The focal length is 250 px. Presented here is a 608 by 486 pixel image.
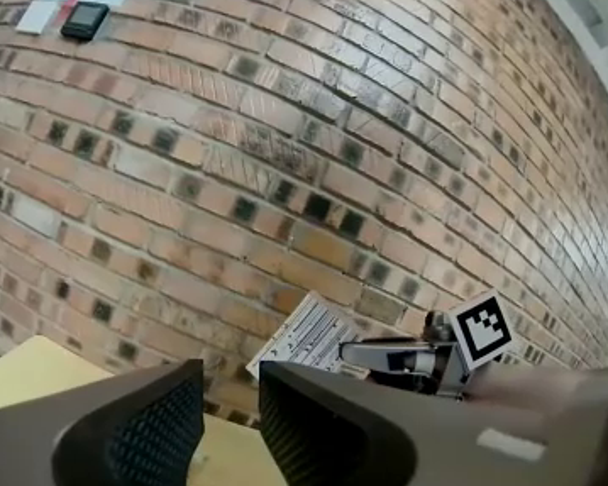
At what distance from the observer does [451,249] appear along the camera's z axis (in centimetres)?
57.8

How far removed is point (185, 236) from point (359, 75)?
0.46m

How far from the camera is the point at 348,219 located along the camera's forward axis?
49.9cm

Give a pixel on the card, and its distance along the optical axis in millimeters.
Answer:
(307, 332), 325 millimeters

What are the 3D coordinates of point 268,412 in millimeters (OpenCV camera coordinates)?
(-11, 71, 96)

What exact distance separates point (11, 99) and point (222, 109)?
19.27 inches

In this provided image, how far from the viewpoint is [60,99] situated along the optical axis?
311mm

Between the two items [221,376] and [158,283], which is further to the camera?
[221,376]

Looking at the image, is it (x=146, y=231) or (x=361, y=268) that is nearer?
(x=146, y=231)

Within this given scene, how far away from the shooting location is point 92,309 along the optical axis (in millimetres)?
384

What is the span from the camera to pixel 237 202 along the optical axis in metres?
0.44

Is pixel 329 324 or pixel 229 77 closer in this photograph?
pixel 329 324

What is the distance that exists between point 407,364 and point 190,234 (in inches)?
15.02

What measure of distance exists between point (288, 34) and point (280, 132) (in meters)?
0.21

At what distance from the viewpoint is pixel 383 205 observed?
1.691 ft

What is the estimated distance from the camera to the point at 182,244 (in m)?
0.42

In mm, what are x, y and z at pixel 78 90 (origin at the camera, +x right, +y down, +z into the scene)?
(-412, -309, 322)

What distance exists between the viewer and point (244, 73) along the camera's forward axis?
41.1 centimetres
